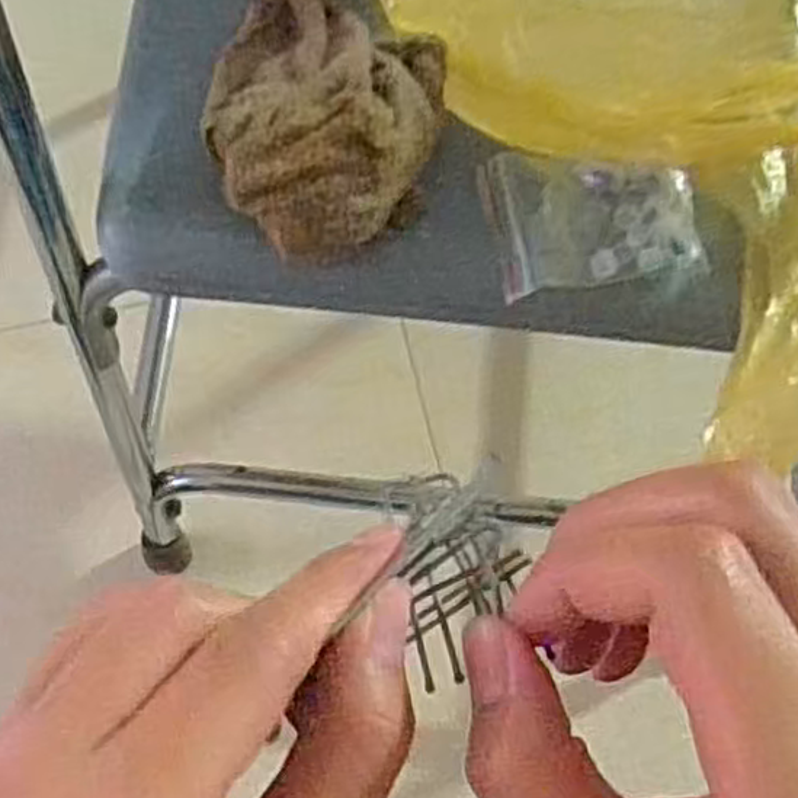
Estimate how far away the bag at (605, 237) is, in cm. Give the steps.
Opposite edges: (491, 226), (699, 226)
True size ≈ 9.3 cm
Apparent size = 699 - 491 = 208 px
Focal length ≈ 1030 px
Distance from the camera = focal length · true size / apparent size = 1030 · 9.3 / 208 = 46.1 cm
